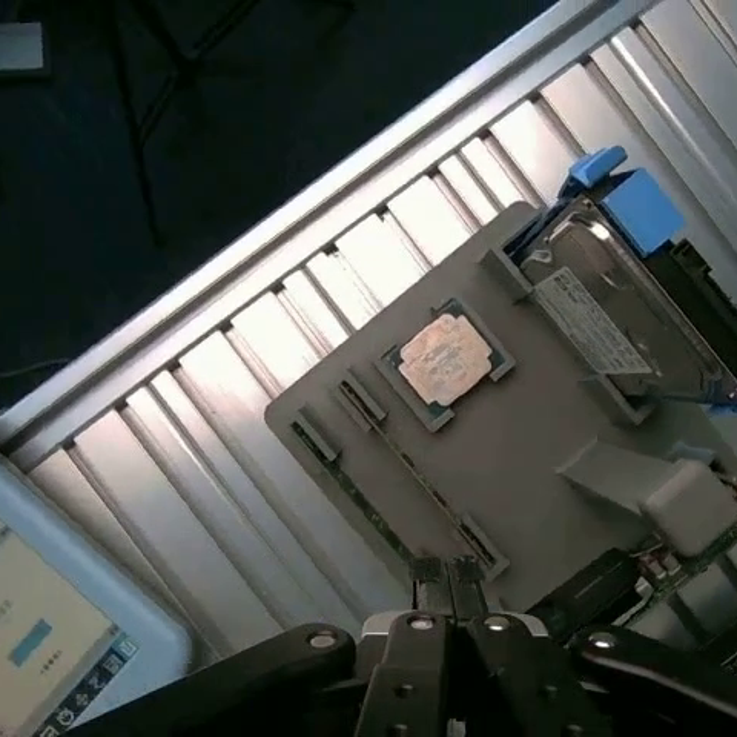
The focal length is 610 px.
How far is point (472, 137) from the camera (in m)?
0.377
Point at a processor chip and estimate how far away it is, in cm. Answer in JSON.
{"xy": [449, 356], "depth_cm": 35.1}
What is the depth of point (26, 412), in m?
0.368
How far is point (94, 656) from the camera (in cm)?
33.3
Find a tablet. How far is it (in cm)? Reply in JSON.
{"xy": [42, 637], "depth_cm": 33.4}
